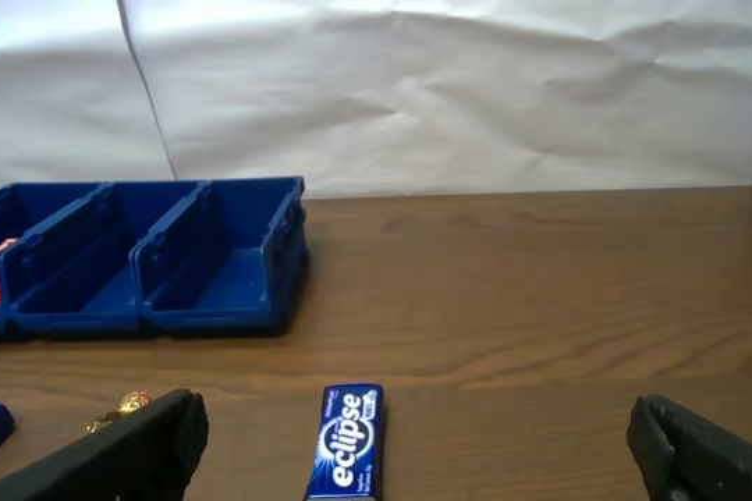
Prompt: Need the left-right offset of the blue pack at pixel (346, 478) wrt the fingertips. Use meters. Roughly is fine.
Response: 0.04 m left.

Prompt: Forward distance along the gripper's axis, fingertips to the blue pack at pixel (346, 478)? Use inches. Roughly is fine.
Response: 3 in.

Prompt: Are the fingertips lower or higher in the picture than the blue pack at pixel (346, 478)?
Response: Higher.

